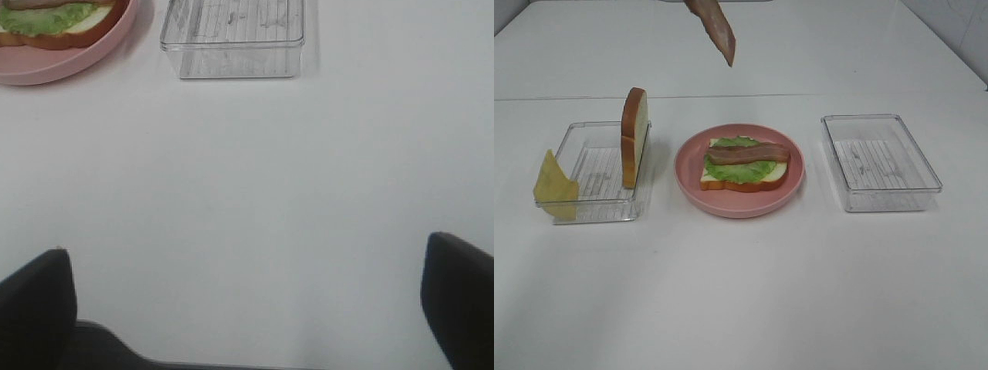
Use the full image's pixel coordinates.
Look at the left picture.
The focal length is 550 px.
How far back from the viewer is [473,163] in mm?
397

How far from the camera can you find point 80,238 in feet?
1.285

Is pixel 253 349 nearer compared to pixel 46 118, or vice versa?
pixel 253 349

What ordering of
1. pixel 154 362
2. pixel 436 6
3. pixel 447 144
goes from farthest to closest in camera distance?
pixel 436 6, pixel 447 144, pixel 154 362

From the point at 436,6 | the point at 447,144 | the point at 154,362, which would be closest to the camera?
the point at 154,362

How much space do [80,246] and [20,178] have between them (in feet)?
0.284

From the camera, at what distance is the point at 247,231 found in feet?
1.253

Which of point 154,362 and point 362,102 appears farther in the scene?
point 362,102

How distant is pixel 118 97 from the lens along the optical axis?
467 millimetres

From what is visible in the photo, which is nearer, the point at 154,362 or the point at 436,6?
the point at 154,362

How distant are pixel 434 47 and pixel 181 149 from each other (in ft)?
0.741

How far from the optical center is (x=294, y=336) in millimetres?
335

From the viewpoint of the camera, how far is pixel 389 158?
406 millimetres

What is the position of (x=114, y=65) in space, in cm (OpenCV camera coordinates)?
(-11.6, -10.5, 48.6)

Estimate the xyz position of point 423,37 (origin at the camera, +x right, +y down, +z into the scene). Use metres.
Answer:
(0.149, -0.124, 0.471)

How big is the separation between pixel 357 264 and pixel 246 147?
12.5cm

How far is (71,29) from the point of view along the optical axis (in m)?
0.495

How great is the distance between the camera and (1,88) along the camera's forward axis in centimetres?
48.5

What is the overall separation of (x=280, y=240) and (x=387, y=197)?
0.082m

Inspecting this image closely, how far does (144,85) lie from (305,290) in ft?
0.747

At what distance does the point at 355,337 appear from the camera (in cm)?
33.2

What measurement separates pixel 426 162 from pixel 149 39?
0.262 meters

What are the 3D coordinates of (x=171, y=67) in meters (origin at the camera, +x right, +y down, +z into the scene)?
(-0.066, -0.102, 0.478)
